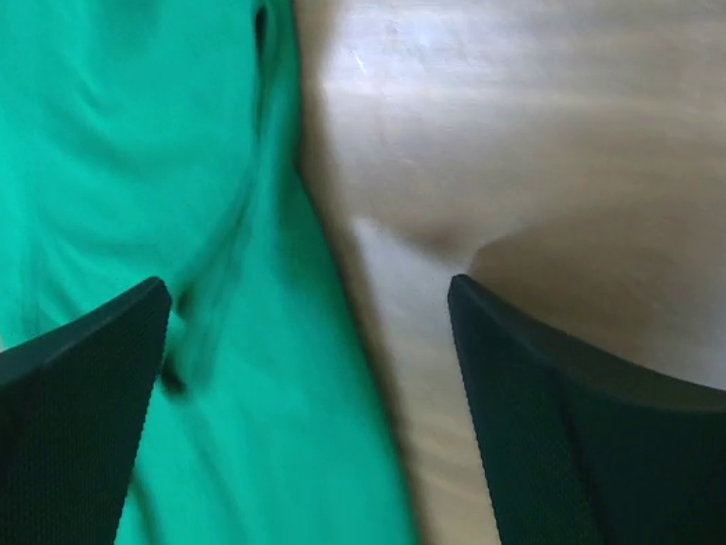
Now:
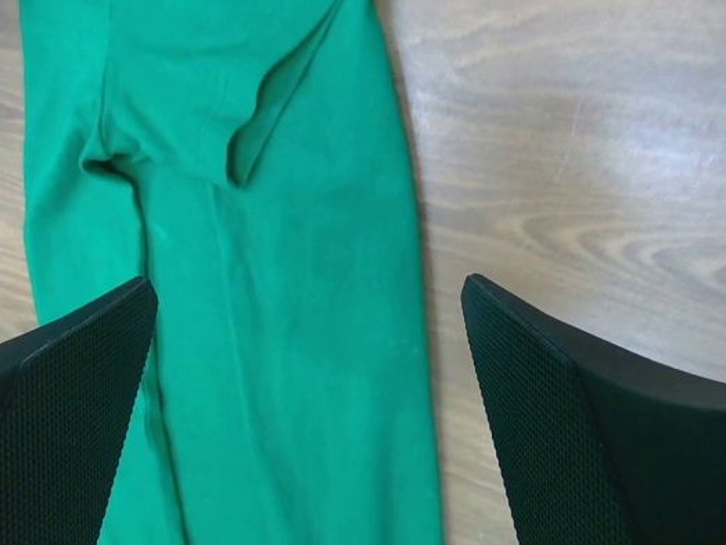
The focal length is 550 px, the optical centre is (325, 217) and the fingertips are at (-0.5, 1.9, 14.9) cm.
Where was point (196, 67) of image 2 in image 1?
[108, 266]
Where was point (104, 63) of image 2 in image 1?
[28, 237]
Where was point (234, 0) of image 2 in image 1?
[136, 178]
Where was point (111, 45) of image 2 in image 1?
[28, 214]
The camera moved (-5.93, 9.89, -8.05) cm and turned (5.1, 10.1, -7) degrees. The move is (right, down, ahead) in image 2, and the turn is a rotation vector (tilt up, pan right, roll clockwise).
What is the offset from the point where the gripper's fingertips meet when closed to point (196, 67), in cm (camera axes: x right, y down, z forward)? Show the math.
In image 1: (108, 266)
Lens distortion: small
Without the rotation = (108, 266) rotated by (-5.1, -10.1, 7) degrees = (-25, 287)
Parallax in x = -25 - 196 = -221 px
Pixels from centre = -25 - 325 = -350 px
Depth = (focal length * move right - pixels from centre * move ahead) / parallax = (550 * (-5.93) - (-350) * (-8.05)) / (-221) = (-3261.5 - 2817.5) / (-221) = -6079 / (-221) = 27.5 cm
Right of the camera = (x - centre x) * depth / focal length = (196 - 325) * 27.5 / 550 = -6.5 cm
Down from the camera = (y - centre y) * depth / focal length = (67 - 217) * 27.5 / 550 = -7.5 cm
Offset = (right, down, depth) - fingertips = (-6.5, -7.5, 27.5) - (-0.5, 1.9, 14.9) = (-6.0, -9.4, 12.6) cm
Between the fingers? no
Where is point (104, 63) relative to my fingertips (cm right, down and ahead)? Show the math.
In image 1: (28, 237)
Lens distortion: small
Without the rotation = (28, 237) rotated by (-5.1, -10.1, 7) degrees = (-117, 244)
Parallax in x = -117 - 104 = -221 px
Pixels from centre = -117 - 325 = -442 px
Depth = (focal length * move right - pixels from centre * move ahead) / parallax = (550 * (-5.93) - (-442) * (-8.05)) / (-221) = (-3261.5 - 3558.1) / (-221) = -6819.6 / (-221) = 30.9 cm
Right of the camera: about -12.5 cm
Down from the camera: about -8.8 cm
Offset = (right, down, depth) - fingertips = (-12.5, -8.8, 30.9) - (-0.5, 1.9, 14.9) = (-12.0, -10.7, 16.0) cm
Between the fingers? no
